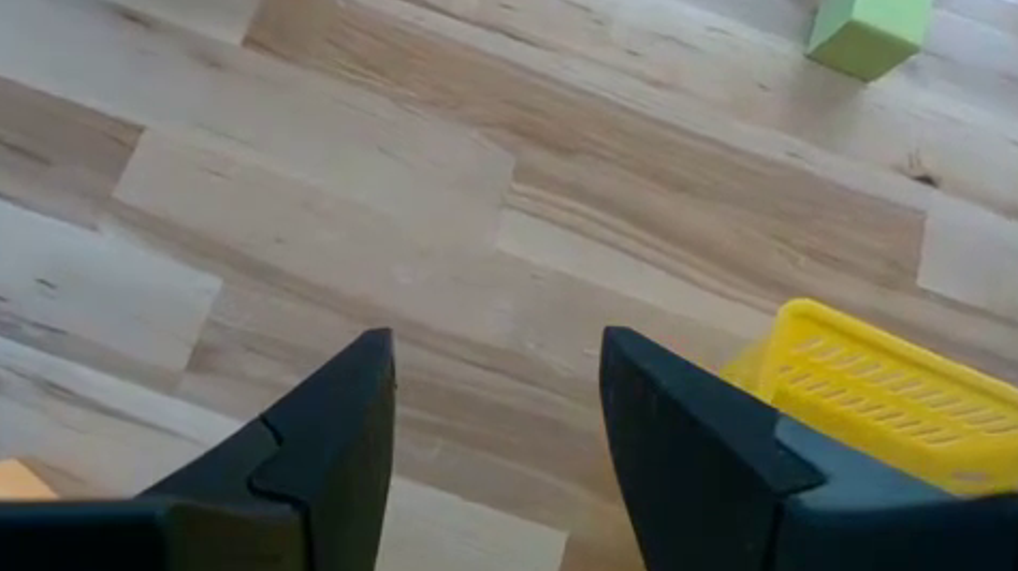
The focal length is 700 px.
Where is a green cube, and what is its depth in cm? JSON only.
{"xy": [873, 9], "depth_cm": 27.9}
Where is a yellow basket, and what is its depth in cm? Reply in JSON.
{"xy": [903, 404], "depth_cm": 23.6}
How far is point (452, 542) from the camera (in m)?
0.242
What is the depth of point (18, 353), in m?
0.239
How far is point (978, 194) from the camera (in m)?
0.297
